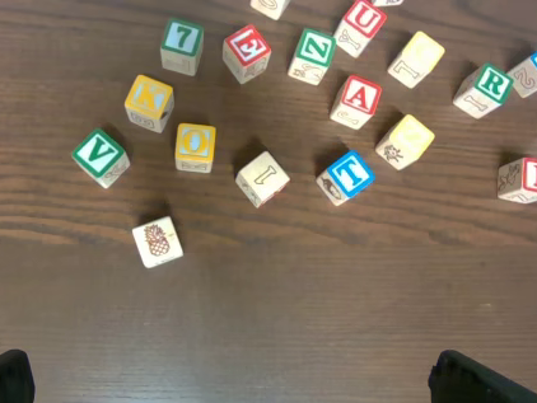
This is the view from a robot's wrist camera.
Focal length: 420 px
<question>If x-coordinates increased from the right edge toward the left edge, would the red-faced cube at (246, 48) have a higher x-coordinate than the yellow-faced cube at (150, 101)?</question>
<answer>No</answer>
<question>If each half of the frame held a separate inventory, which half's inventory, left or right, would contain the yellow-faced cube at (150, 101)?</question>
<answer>Left</answer>
